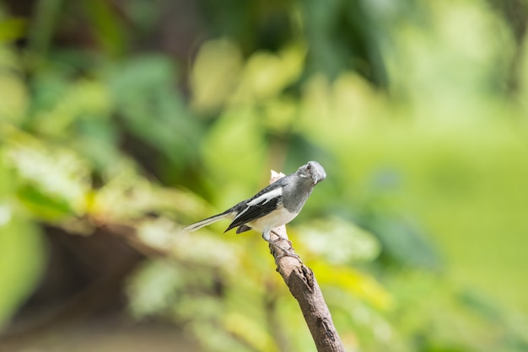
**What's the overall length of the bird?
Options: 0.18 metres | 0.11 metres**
0.18 metres

